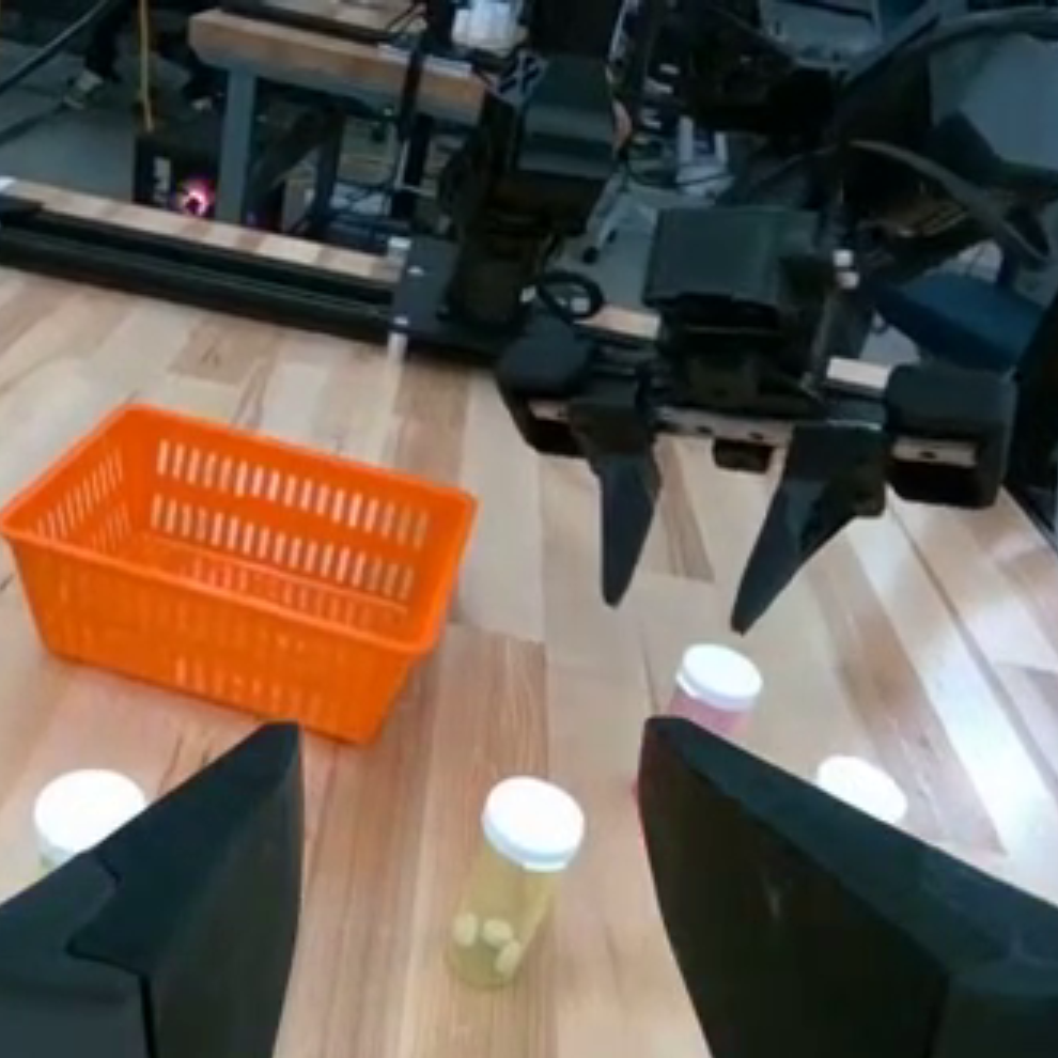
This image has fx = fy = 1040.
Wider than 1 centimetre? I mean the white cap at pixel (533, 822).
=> Yes
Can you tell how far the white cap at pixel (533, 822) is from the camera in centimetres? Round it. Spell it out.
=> Twenty-seven centimetres
